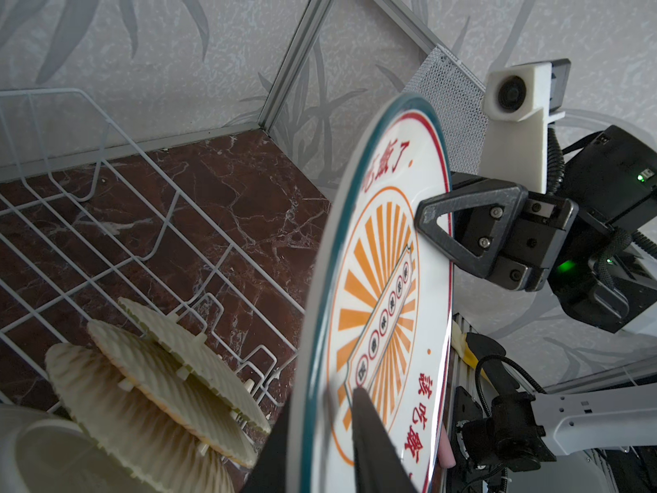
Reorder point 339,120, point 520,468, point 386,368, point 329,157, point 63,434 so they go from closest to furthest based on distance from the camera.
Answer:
point 386,368 < point 63,434 < point 520,468 < point 339,120 < point 329,157

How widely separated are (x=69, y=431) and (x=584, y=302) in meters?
0.427

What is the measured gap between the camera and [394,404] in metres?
0.171

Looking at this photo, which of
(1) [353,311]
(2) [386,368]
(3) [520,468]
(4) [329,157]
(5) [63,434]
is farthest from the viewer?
(4) [329,157]

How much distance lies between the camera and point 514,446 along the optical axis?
42.0cm

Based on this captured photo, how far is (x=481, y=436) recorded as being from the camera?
47.4cm

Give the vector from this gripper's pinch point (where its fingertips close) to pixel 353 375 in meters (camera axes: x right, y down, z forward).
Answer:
(0.011, 0.003, 0.026)

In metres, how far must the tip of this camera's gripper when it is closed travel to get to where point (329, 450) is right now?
0.023

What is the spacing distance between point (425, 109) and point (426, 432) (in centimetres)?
18.6

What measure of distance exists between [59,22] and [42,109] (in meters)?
0.104

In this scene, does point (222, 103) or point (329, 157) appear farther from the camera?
point (329, 157)

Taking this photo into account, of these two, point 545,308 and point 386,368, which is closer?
point 386,368

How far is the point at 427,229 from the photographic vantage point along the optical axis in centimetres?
17.6

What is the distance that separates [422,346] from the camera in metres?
0.206

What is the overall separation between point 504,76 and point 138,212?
1.509 ft

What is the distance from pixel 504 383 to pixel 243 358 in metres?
0.604

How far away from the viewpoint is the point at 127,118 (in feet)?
1.487

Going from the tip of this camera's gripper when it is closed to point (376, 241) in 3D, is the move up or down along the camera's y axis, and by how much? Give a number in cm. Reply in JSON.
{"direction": "up", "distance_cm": 5.2}

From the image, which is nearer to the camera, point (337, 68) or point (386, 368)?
point (386, 368)

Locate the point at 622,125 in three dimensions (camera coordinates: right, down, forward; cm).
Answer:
(52.5, -20.3, 49.2)

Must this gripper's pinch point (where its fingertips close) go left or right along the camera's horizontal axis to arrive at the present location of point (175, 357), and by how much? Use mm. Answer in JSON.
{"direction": "left", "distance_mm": 104}

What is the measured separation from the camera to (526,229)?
0.198 meters

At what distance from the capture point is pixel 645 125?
480 millimetres

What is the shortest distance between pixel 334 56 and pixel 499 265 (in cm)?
62.3

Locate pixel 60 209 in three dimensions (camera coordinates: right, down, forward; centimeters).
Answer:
(-33.9, -4.4, 35.1)

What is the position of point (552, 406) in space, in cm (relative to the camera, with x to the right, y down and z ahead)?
(33.1, 22.0, 40.7)

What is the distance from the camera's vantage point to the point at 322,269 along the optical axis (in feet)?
0.205
